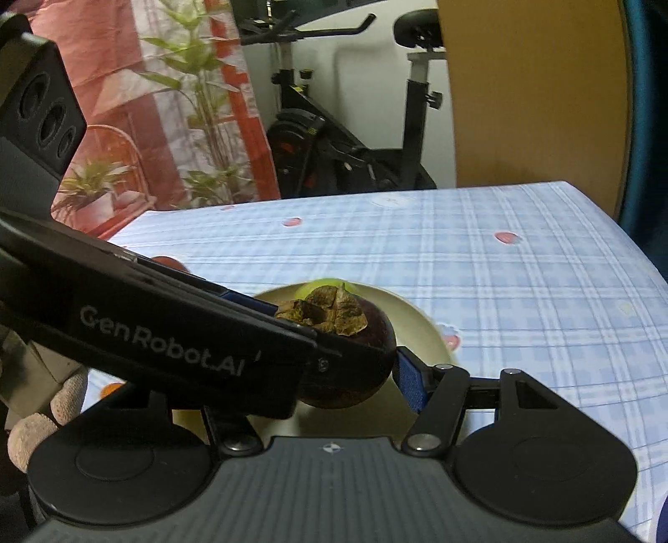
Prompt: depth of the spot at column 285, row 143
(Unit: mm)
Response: 1215 mm

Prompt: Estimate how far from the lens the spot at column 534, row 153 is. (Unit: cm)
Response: 38.5 cm

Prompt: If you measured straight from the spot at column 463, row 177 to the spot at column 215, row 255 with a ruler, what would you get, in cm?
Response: 44.2 cm

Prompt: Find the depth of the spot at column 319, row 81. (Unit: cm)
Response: 125.3 cm

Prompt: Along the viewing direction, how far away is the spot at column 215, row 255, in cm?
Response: 37.8 cm

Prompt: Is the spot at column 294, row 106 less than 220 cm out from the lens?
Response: Yes

